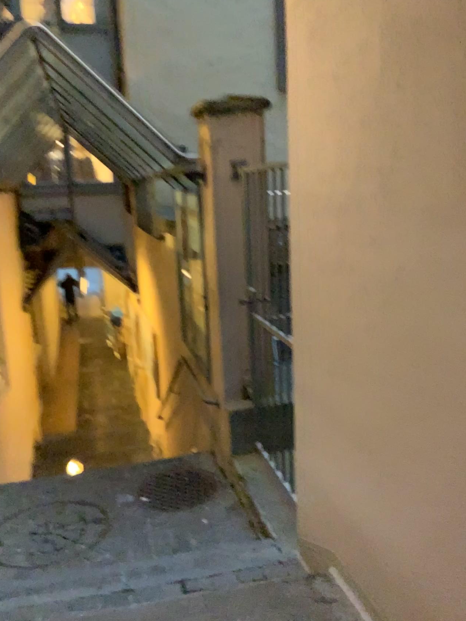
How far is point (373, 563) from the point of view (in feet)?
5.70

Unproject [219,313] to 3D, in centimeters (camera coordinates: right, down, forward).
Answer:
(-8, 2, 363)

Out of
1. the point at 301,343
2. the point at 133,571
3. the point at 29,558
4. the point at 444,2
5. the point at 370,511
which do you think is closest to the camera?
the point at 444,2

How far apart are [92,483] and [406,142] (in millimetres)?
3207

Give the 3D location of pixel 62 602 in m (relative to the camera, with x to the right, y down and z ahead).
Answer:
(-0.64, 1.09, 2.20)

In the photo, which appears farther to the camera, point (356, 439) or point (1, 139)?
point (1, 139)

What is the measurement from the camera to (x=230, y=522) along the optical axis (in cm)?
321

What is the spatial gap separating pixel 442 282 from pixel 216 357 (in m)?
2.54

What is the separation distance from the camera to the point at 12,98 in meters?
3.75

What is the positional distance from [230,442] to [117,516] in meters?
0.80

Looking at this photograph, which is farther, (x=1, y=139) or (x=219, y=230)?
(x=1, y=139)

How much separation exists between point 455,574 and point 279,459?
88.3 inches

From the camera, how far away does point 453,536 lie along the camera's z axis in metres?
1.30

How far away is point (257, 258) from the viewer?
3.47 meters

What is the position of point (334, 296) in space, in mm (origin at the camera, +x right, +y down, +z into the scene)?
(325, -45, 1870)

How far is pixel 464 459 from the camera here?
1222mm

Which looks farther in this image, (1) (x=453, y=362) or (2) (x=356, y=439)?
(2) (x=356, y=439)

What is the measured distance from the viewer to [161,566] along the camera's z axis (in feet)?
8.50

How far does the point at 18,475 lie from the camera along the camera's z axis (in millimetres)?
4021

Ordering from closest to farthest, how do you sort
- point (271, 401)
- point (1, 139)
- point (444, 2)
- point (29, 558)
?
point (444, 2)
point (29, 558)
point (271, 401)
point (1, 139)

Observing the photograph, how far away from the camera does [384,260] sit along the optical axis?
1.52 meters

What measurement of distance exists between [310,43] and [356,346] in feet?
3.16

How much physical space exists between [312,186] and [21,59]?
2432 millimetres
